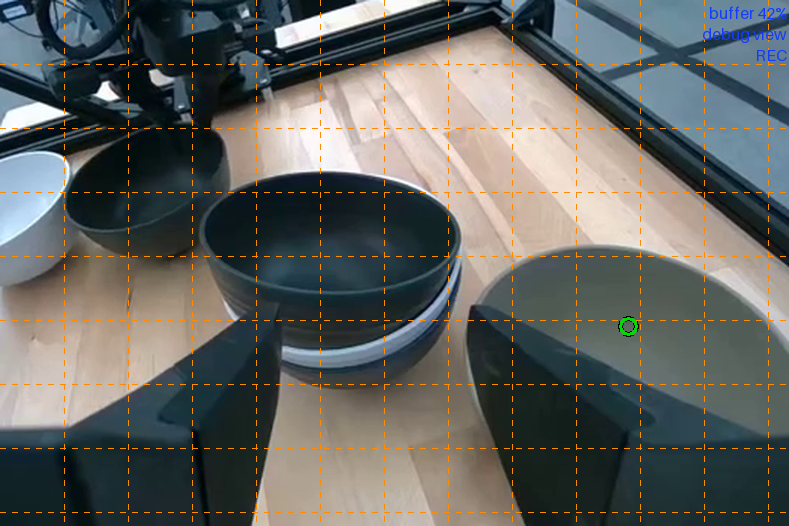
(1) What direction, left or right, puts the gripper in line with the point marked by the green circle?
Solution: Right, judging by the image.
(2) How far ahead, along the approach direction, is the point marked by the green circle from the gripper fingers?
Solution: Estimated 17.5 centimetres.
